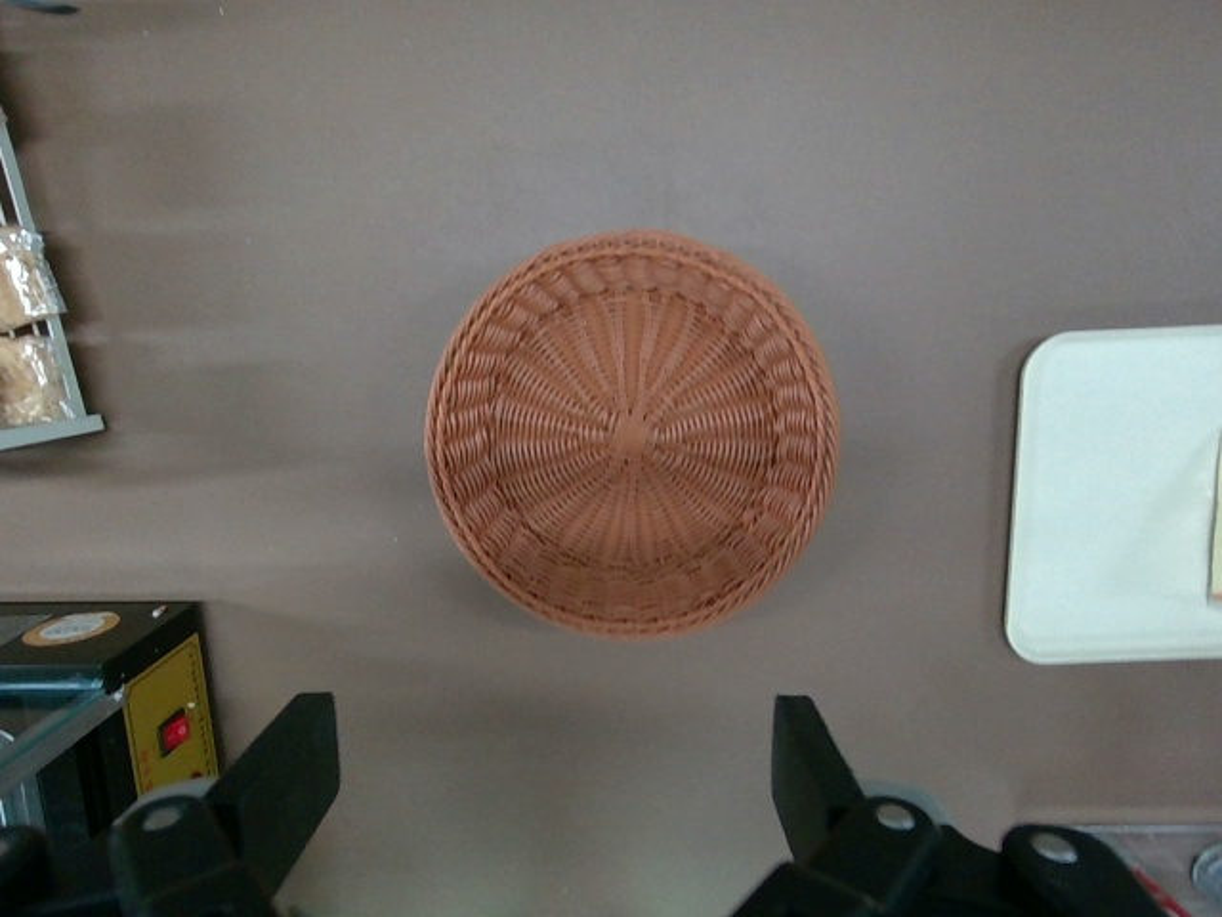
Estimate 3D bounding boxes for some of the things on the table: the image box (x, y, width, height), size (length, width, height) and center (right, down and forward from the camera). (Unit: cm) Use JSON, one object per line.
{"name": "round wicker basket", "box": [426, 231, 412, 407], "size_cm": [28.3, 28.1, 5.9], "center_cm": [1.5, -1.4, 55.1]}

